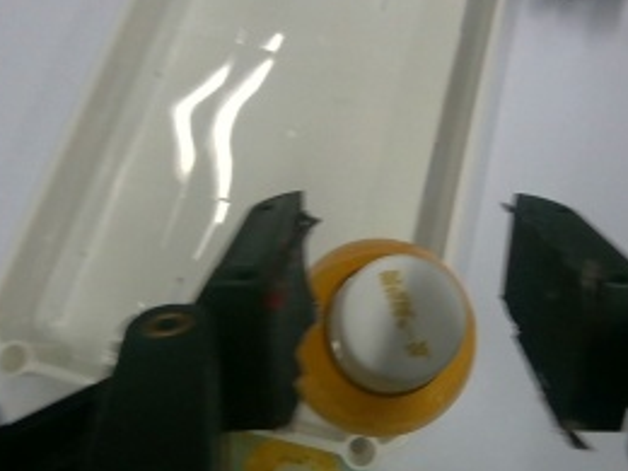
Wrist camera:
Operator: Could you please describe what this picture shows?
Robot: An open black gripper is positioned around an orange container with a white round cap, beside a shiny off-white tray on a pale surface.
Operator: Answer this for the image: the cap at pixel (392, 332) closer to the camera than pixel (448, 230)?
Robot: yes
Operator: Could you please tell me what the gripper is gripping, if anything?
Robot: Nothing is gripped.
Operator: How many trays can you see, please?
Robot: One tray.
